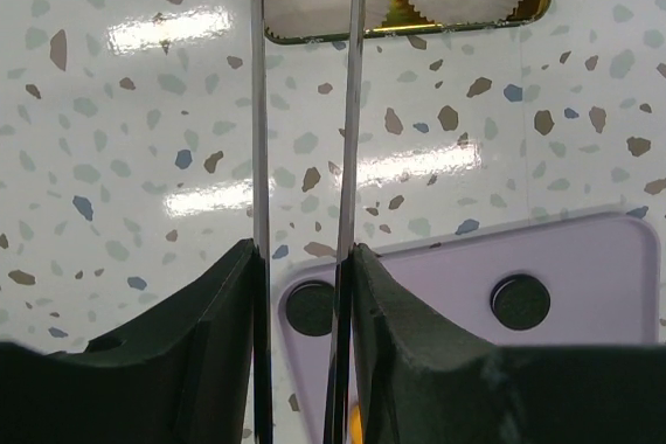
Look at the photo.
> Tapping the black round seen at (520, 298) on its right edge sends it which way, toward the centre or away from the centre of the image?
toward the centre
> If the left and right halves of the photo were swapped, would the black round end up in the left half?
yes
